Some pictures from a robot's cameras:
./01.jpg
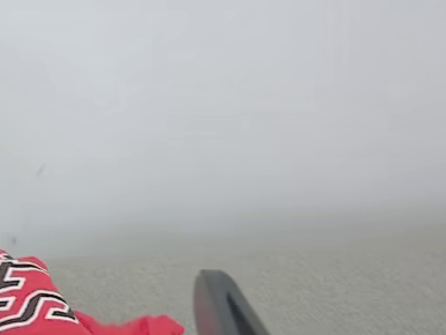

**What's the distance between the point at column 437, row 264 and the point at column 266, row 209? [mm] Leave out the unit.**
173

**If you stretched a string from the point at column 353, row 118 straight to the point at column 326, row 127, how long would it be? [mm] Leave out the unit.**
25

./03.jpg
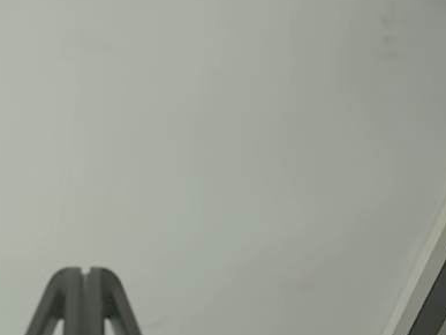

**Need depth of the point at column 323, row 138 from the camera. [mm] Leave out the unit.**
628

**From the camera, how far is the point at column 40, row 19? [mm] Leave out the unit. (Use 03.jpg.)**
509

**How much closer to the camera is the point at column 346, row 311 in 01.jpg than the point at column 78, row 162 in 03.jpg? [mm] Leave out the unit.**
120

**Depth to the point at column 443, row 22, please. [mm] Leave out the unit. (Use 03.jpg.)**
610

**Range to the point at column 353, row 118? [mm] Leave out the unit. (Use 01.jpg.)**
579

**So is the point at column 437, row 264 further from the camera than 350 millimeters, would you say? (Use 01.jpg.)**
Yep

